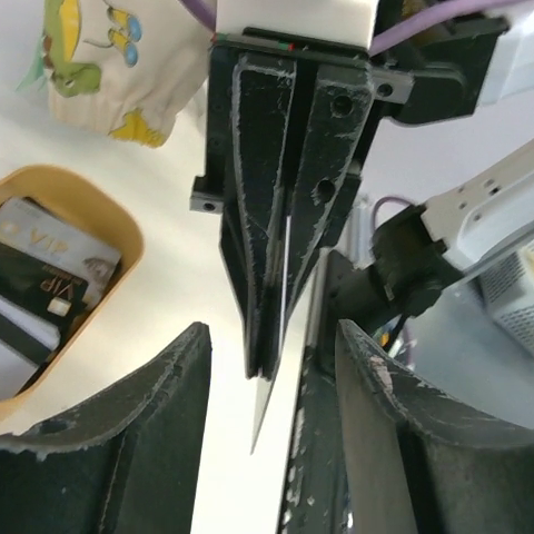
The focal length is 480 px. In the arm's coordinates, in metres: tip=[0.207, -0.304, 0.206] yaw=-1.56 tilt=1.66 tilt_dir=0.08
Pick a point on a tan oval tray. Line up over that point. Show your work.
Tan oval tray: pixel (59, 188)
Where the gripper would land: (60, 515)
Gap right in the image ~ -0.078 m
Gap up in the image ~ 0.203 m
Image right, in the arm's axes = (cos(yaw), sin(yaw)) = (cos(-1.56), sin(-1.56)) = (0.011, -1.000)
Image up, in the arm's axes = (-sin(yaw), cos(yaw)) = (1.000, 0.011)
Move = gap right * image right + gap up * image up = -0.078 * (0.011, -1.000) + 0.203 * (1.000, 0.011) = (0.202, 0.080) m
New position = tip + move = (0.207, -0.304) + (0.202, 0.080) = (0.409, -0.224) m
Distance to move = sqrt(0.202**2 + 0.080**2) = 0.217 m
Lined up before the move (within 0.02 m)? 0.217 >= 0.02, so no
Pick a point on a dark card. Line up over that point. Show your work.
Dark card: pixel (36, 286)
Where the gripper would land: (60, 515)
Gap right in the image ~ -0.063 m
Gap up in the image ~ 0.108 m
Image right, in the arm's axes = (cos(yaw), sin(yaw)) = (cos(-1.56), sin(-1.56)) = (0.011, -1.000)
Image up, in the arm's axes = (-sin(yaw), cos(yaw)) = (1.000, 0.011)
Move = gap right * image right + gap up * image up = -0.063 * (0.011, -1.000) + 0.108 * (1.000, 0.011) = (0.107, 0.064) m
New position = tip + move = (0.207, -0.304) + (0.107, 0.064) = (0.314, -0.240) m
Distance to move = sqrt(0.107**2 + 0.064**2) = 0.125 m
Lined up before the move (within 0.02 m)? 0.125 >= 0.02, so no
